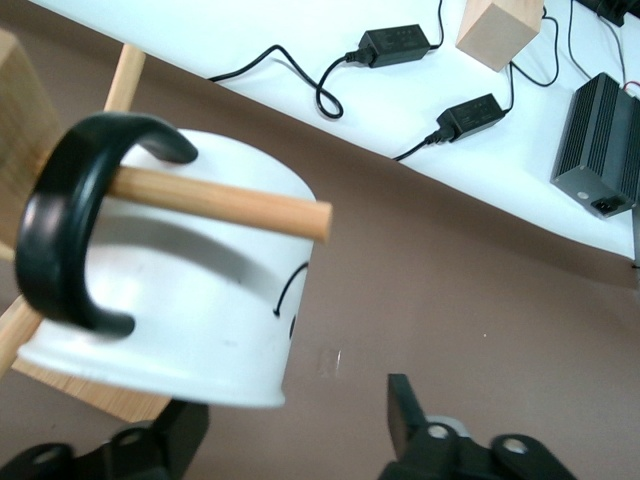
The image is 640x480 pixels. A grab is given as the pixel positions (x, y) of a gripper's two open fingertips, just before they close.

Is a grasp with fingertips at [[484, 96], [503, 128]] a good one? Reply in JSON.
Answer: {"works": false, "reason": "off_balance"}

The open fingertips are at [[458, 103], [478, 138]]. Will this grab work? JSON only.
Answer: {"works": true}

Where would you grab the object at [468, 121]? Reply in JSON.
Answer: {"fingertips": [[454, 98], [481, 143]]}

